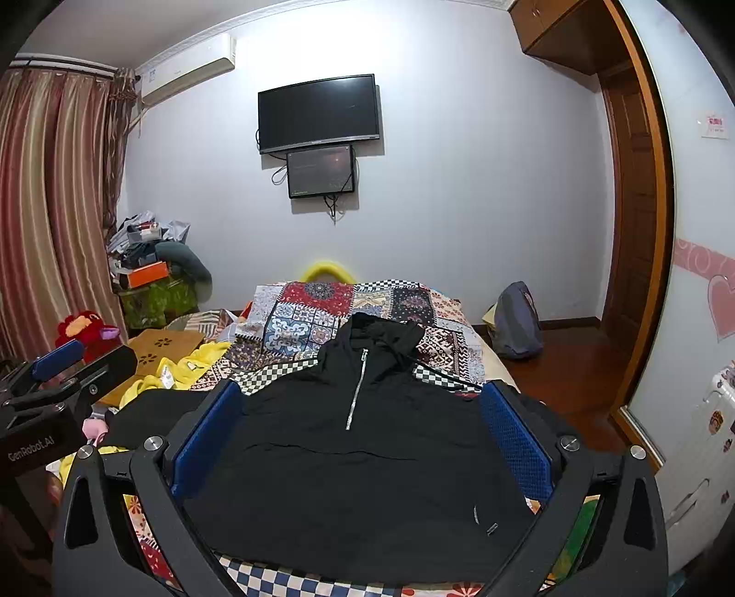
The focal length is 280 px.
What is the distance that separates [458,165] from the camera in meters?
1.463

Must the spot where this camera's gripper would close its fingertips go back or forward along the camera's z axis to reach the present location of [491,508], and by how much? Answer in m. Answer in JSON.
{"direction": "forward", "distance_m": 0.131}

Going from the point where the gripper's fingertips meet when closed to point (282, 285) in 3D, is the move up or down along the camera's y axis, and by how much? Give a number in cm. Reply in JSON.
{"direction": "up", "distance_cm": 9.9}

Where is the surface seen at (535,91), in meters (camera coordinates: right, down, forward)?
(1.170, -1.410, 1.201)

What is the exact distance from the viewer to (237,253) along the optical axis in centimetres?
176.0

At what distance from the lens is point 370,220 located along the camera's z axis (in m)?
1.632

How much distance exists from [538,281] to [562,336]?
44.8cm

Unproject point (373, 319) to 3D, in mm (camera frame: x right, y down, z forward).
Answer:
(38, 45, 762)

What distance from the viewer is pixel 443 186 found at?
151.9 cm

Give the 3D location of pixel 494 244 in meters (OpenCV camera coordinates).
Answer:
(0.849, -0.370, 1.608)

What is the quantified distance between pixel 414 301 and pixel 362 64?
1.494 metres

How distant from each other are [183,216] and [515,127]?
2335mm

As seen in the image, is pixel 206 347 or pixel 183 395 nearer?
pixel 183 395

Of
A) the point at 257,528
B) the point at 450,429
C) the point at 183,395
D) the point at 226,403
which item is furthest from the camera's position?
the point at 183,395

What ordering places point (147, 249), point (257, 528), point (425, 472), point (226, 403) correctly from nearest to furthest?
1. point (226, 403)
2. point (257, 528)
3. point (425, 472)
4. point (147, 249)

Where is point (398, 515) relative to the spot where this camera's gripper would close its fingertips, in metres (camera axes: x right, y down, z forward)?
(0.046, 0.218, 0.136)

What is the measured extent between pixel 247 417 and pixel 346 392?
0.202 meters

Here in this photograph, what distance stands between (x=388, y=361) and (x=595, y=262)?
2011mm

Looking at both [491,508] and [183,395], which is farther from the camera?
[183,395]

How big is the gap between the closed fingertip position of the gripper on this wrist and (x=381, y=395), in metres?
0.420

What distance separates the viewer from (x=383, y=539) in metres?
0.232

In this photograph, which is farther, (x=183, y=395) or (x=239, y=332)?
(x=239, y=332)

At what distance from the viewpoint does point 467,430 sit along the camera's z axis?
1.404ft

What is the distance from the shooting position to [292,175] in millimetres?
1497

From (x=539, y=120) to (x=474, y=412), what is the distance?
1.883 metres

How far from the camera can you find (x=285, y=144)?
4.705ft

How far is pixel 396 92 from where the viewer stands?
52.21 inches
